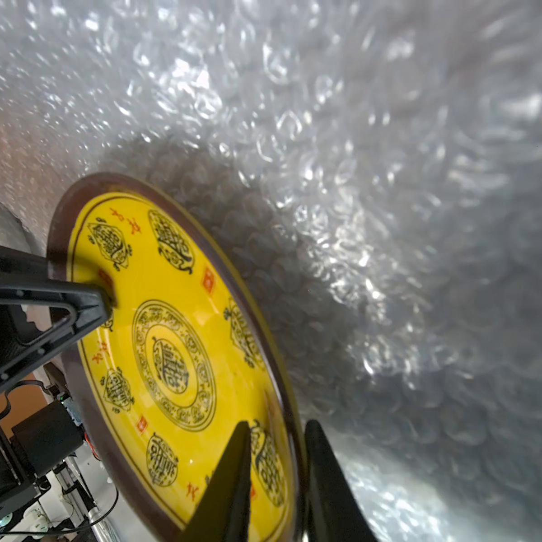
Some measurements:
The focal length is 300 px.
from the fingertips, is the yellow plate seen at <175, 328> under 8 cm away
yes

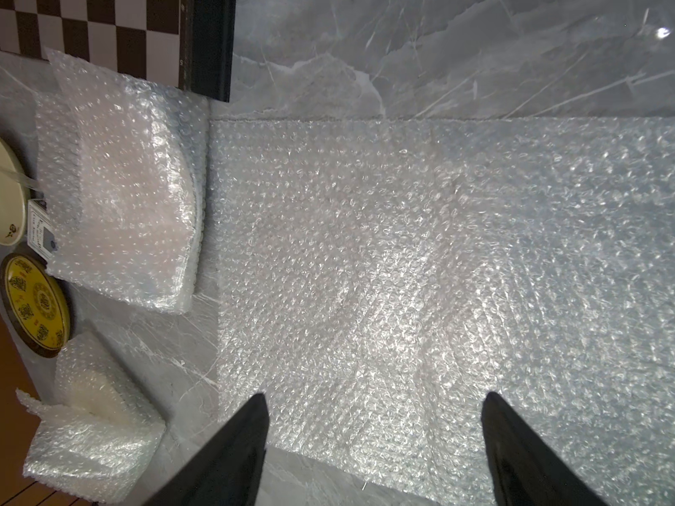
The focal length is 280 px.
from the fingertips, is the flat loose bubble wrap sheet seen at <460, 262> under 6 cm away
no

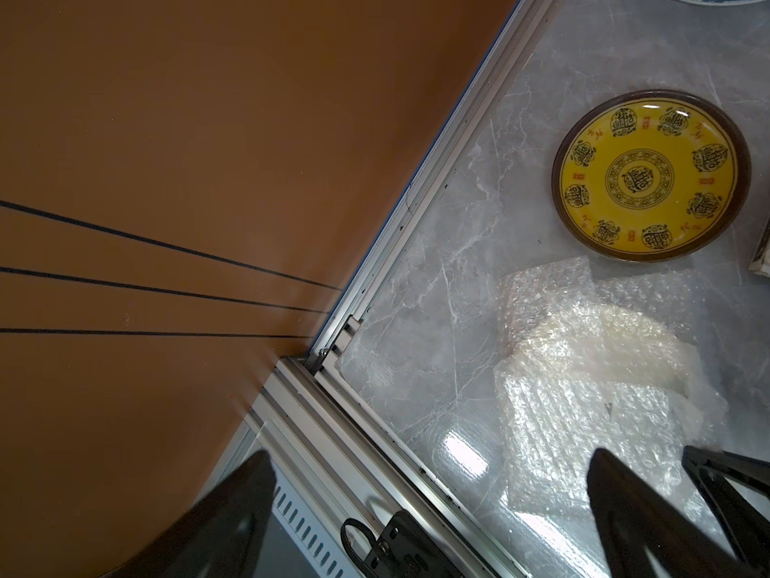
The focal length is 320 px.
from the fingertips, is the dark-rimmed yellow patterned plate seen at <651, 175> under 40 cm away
yes

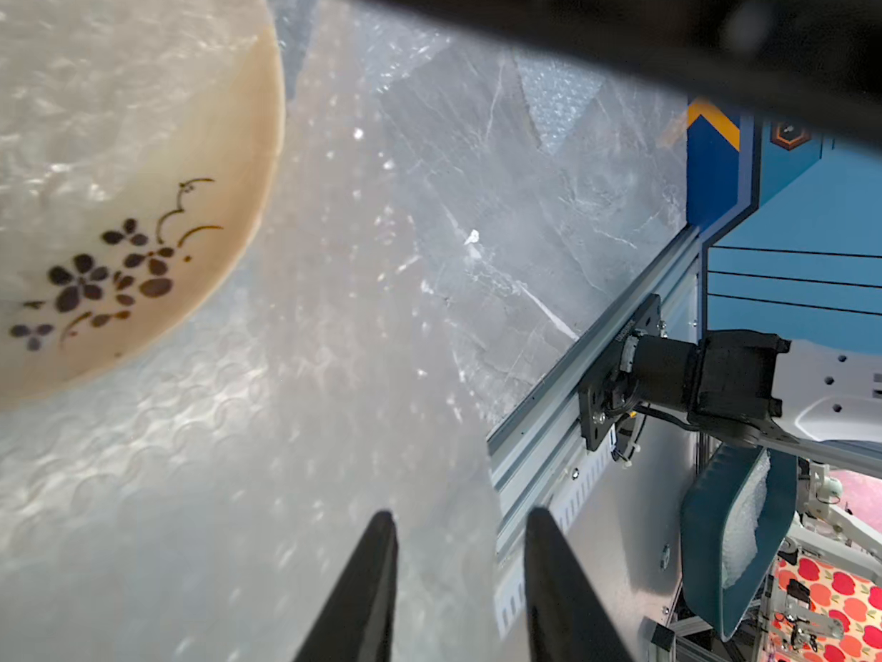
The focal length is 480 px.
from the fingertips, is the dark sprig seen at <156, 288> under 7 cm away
no

